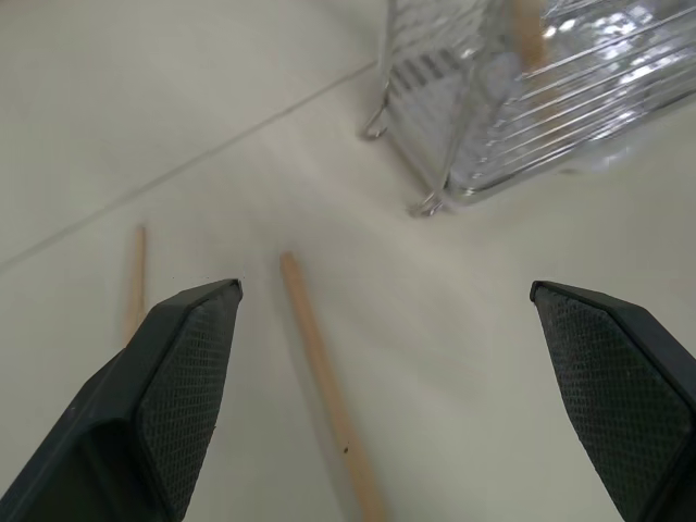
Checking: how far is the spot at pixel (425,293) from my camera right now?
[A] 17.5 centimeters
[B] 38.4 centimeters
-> [A]
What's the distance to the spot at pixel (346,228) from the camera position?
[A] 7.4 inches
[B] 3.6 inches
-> [A]
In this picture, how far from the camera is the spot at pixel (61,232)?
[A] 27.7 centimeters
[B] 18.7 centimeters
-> [B]
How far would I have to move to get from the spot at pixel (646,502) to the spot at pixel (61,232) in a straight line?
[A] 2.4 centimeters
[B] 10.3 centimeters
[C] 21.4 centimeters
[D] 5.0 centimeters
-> [C]
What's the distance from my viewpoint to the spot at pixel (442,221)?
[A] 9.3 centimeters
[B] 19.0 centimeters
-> [B]
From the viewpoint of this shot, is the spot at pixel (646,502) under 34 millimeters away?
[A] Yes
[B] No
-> [B]
